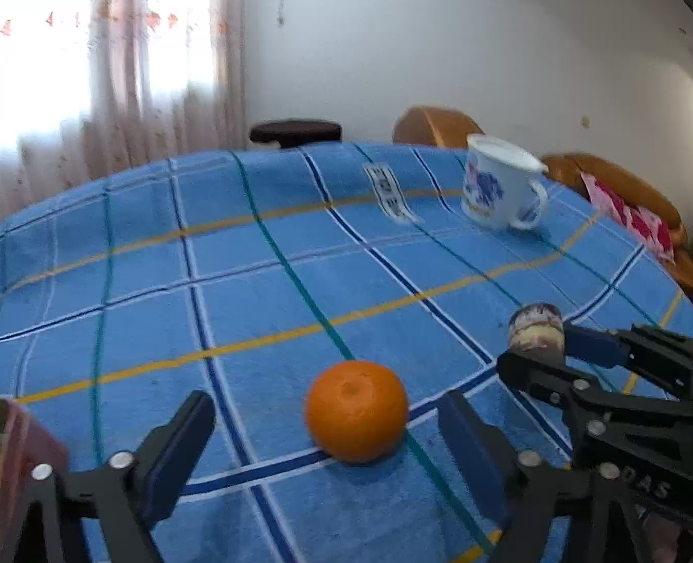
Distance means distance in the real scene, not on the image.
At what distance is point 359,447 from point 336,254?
17.9 centimetres

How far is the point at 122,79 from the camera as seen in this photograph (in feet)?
2.81

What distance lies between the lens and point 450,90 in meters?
1.98

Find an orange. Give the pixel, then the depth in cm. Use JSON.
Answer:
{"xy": [356, 411], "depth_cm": 11.8}

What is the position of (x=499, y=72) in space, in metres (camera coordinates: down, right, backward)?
(-1.651, 1.213, -1.836)

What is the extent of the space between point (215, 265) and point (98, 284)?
11.3 cm

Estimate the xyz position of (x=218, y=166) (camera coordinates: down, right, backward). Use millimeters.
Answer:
(-126, -134, -301)

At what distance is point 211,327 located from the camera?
188 millimetres

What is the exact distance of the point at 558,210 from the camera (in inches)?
13.88

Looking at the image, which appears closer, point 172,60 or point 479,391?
point 479,391

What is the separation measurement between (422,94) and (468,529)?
2515 millimetres

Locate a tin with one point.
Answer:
(34, 439)

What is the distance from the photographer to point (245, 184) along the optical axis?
30.6 centimetres

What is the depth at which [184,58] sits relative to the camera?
129.3 centimetres

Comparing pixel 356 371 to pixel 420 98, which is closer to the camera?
pixel 356 371

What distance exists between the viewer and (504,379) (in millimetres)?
136

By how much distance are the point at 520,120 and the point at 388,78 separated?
1.11 m

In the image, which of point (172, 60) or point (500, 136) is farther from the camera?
point (500, 136)

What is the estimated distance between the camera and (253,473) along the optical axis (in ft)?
0.39
